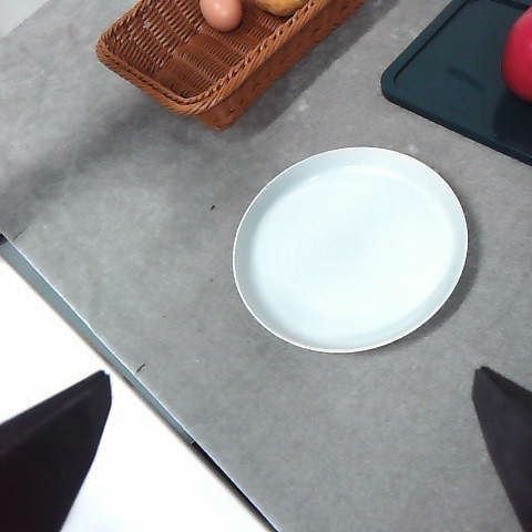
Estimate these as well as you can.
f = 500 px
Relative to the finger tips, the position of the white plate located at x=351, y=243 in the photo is higher.
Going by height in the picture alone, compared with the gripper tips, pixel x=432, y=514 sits lower.
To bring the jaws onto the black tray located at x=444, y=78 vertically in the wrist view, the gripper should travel 6.5 cm up.
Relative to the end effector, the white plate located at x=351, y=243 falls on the right.
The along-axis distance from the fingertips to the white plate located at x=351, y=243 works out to 28.3 cm.
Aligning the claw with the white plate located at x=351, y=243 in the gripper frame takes 4.8 cm right and 5.9 cm down.
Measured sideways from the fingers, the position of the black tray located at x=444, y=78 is 14.0 cm right.
